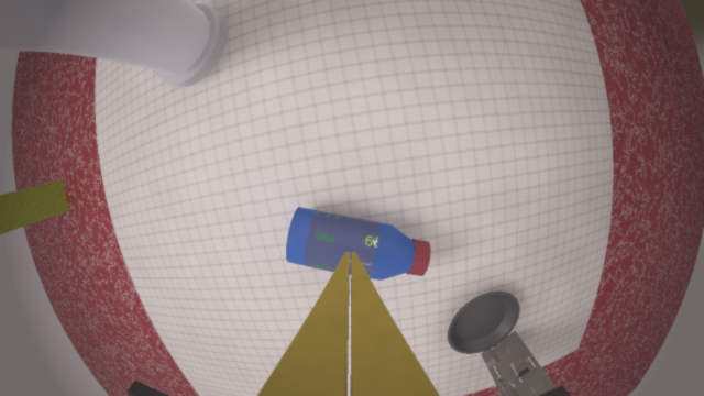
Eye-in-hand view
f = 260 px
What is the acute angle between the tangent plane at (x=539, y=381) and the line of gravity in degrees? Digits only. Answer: 0
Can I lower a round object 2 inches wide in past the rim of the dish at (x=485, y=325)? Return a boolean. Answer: True
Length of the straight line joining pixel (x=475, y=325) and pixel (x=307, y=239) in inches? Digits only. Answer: 8
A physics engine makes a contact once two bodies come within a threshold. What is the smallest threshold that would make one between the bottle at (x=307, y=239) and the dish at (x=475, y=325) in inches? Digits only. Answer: 3
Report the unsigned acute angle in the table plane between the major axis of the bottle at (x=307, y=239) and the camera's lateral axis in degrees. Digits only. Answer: 11
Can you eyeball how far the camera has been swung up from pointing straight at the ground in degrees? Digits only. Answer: 11
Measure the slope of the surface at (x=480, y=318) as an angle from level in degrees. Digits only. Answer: 0
